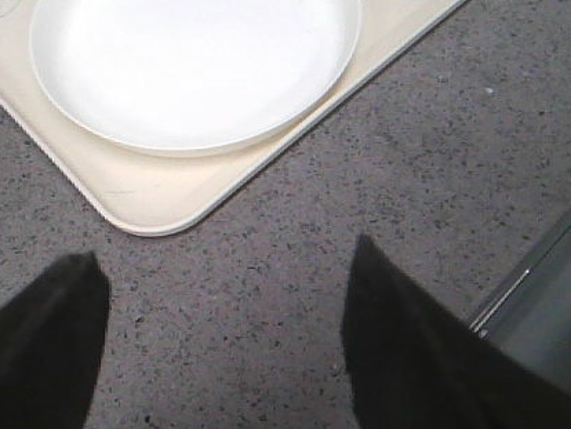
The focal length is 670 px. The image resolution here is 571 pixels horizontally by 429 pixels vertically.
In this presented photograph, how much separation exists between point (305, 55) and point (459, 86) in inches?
3.25

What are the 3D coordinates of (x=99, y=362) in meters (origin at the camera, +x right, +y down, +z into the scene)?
(-0.032, 0.025, 0.118)

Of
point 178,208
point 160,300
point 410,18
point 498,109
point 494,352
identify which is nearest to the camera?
point 494,352

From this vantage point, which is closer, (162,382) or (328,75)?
(162,382)

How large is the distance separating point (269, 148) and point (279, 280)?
7.0 cm

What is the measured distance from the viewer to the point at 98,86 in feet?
1.188

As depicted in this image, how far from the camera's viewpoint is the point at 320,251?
1.036ft

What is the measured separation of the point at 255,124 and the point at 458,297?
12.7cm

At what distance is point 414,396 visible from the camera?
0.095 m

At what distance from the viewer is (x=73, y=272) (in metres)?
0.105

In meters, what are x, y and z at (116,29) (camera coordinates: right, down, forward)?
(-0.099, -0.108, 0.383)

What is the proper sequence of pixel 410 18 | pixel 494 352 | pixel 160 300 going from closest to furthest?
pixel 494 352, pixel 160 300, pixel 410 18

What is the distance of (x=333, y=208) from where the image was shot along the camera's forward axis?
32.6 cm

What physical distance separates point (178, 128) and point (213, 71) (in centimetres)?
4.2

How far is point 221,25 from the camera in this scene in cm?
38.0

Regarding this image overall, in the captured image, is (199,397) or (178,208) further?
(178,208)

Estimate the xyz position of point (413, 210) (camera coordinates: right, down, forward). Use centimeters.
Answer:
(5.9, -0.2, 32.5)

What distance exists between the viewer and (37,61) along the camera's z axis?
35.3 centimetres

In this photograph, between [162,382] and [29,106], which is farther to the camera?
[29,106]

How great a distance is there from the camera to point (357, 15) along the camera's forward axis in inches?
14.31

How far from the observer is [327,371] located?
0.290 m

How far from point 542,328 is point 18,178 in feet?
0.836

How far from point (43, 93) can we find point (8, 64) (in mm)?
34
